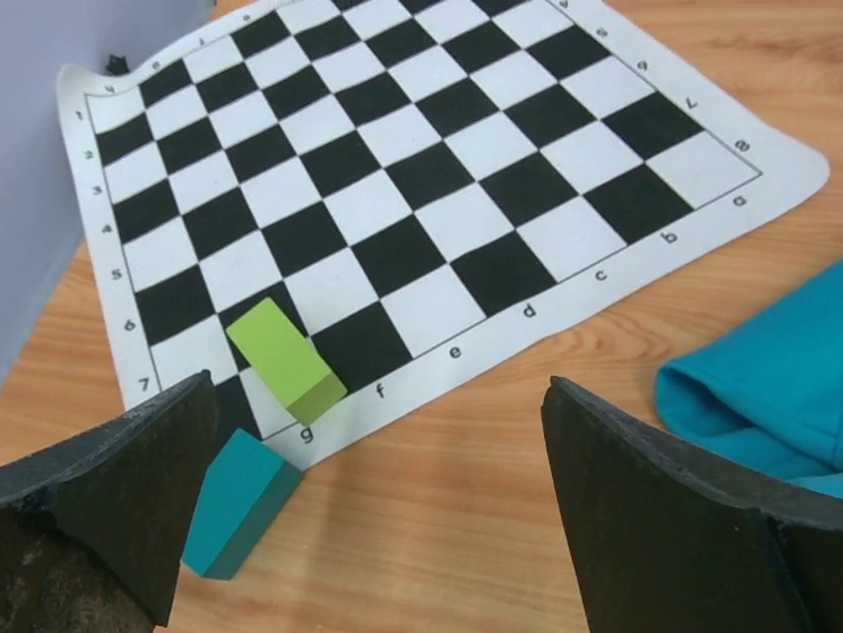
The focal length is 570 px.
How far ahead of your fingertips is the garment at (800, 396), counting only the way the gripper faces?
2.2 centimeters
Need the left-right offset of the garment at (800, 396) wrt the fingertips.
14.4 centimeters right
